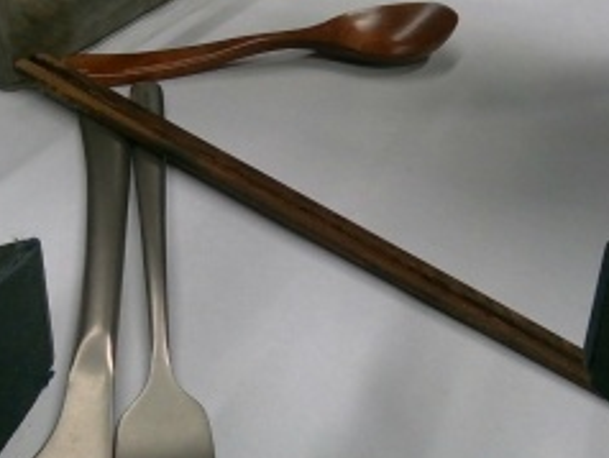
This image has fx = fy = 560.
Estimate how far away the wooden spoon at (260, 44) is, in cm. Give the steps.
True size ≈ 17.5 cm
Opposite edges: (60, 59), (453, 30)
Size in the image = √((453 - 60)² + (59 - 30)²) = 394 px
Depth = focal length × true size / size in the image = 560 × 17.5 / 394 = 24.9 cm
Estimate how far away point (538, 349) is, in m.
0.16
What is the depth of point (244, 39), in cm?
24.2
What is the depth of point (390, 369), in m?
0.16
